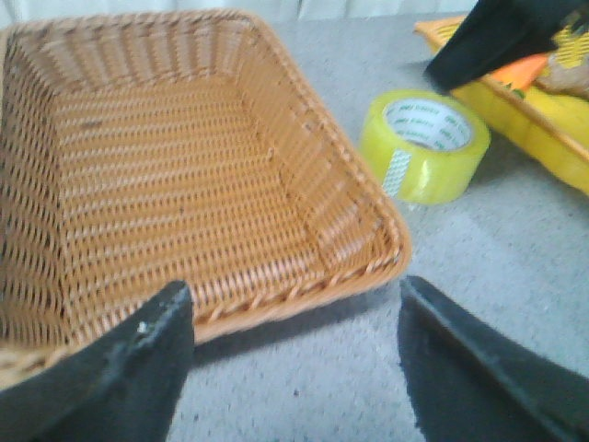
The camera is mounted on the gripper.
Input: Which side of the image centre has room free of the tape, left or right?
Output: left
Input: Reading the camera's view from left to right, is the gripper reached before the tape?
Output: yes
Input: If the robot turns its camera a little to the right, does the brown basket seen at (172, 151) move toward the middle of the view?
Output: no
